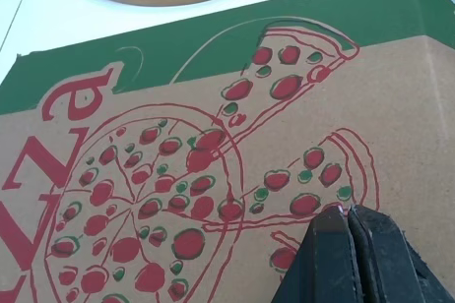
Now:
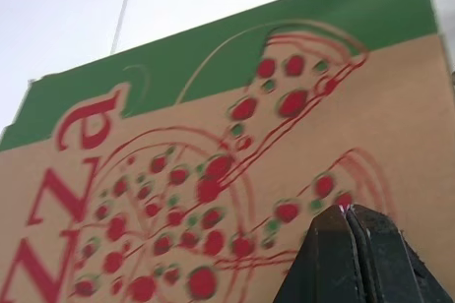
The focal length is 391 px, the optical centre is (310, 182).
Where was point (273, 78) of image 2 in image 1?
[268, 64]
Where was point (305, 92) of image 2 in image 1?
[299, 79]
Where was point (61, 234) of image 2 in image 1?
[41, 198]
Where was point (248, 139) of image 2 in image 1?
[241, 116]
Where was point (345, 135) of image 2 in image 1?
[335, 116]
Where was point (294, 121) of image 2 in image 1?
[287, 103]
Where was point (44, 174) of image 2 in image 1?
[27, 142]
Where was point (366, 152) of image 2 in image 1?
[355, 131]
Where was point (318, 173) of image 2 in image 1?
[308, 148]
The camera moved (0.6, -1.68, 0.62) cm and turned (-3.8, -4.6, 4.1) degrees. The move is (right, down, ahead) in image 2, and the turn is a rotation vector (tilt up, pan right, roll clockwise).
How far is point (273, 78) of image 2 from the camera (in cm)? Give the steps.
In image 1: (268, 64)
Lens distortion: small
Without the rotation = (268, 64) rotated by (3.8, 4.6, -4.1) degrees = (290, 38)
Parallax in y = 38 − 78 = -40 px
Pixels from centre = 38 − 182 = -144 px
Depth = (focal length × move down − pixels from centre × move ahead) ÷ parallax = (391 × (-1.68) − (-144) × 0.62) ÷ (-40) = (-656.88 − (-89.28)) ÷ (-40) = -567.6 ÷ (-40) = 14.2 cm
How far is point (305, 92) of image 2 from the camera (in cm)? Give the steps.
In image 1: (299, 79)
Lens distortion: small
Without the rotation = (299, 79) rotated by (3.8, 4.6, -4.1) degrees = (322, 51)
Parallax in y = 51 − 92 = -41 px
Pixels from centre = 51 − 182 = -131 px
Depth = (focal length × move down − pixels from centre × move ahead) ÷ parallax = (391 × (-1.68) − (-131) × 0.62) ÷ (-41) = (-656.88 − (-81.22)) ÷ (-41) = -575.66 ÷ (-41) = 14.0 cm
